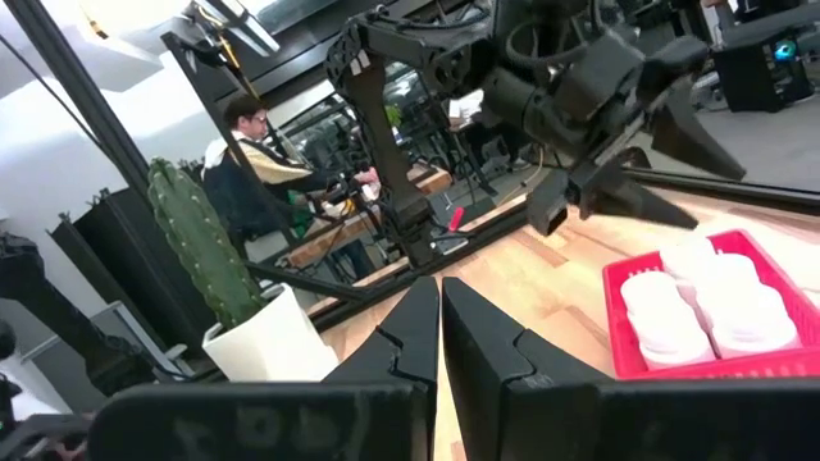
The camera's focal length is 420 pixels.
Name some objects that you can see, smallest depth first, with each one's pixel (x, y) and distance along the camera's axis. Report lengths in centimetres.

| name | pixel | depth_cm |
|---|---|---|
| white plastic container | [757, 322] | 23.5 |
| white plastic container | [736, 297] | 25.2 |
| white plastic container | [670, 323] | 26.0 |
| white plastic container | [661, 348] | 26.1 |
| red plastic basket | [628, 361] | 27.5 |
| white plastic container | [647, 292] | 29.7 |
| white plastic container | [686, 261] | 30.9 |
| green cactus | [191, 226] | 51.6 |
| white plant pot | [279, 342] | 53.8 |
| black computer case | [752, 80] | 286.5 |

